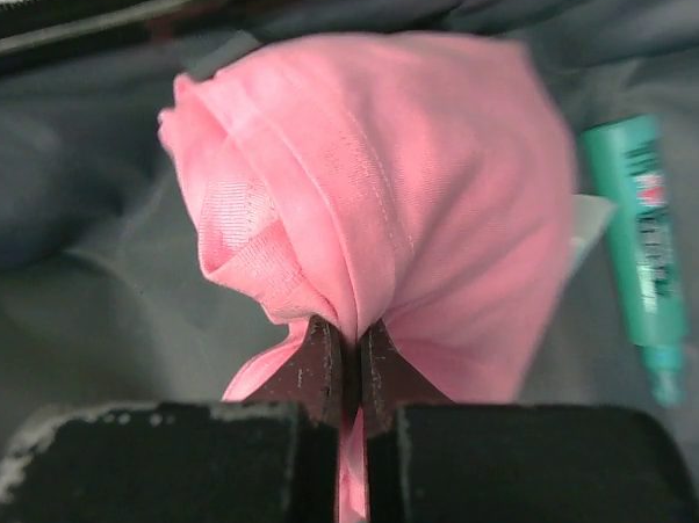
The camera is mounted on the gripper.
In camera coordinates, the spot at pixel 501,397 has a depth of 18.4 cm.
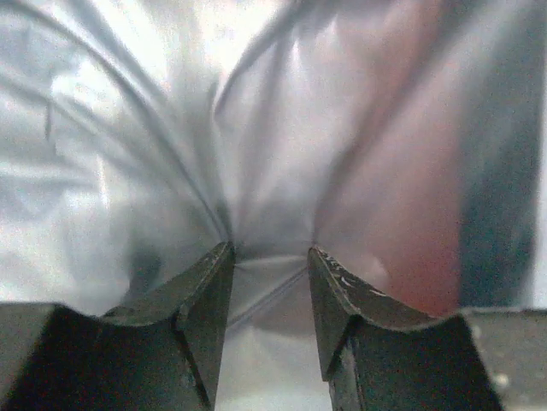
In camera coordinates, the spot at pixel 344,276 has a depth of 10.3 cm.
